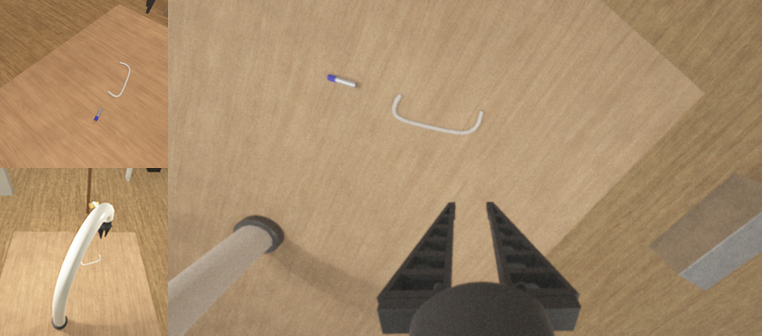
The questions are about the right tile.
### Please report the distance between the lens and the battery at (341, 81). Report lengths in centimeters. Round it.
37 cm.

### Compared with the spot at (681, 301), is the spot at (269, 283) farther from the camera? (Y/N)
N.

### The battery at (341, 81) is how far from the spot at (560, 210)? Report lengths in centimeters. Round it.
48 cm.

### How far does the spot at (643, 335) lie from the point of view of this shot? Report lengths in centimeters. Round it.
205 cm.

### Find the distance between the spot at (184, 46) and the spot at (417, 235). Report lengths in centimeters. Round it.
50 cm.

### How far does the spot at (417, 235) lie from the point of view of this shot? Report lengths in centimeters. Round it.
51 cm.

